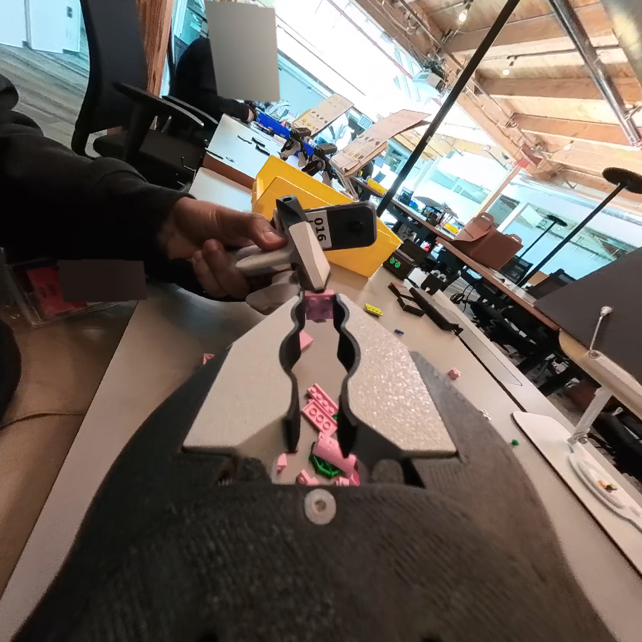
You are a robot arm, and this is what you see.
Is distance camera to the point at column 546, row 392 smaller than 400 cm?
yes
Is the point at column 36, row 82 further back in the scene than the point at column 66, row 543?
yes
Compared with the point at column 298, row 182, is the point at column 491, row 379 farther from the camera?
no
I want to know how far the point at column 126, row 505 is from the camera.
The point at column 126, row 505 sits about 5 cm away.
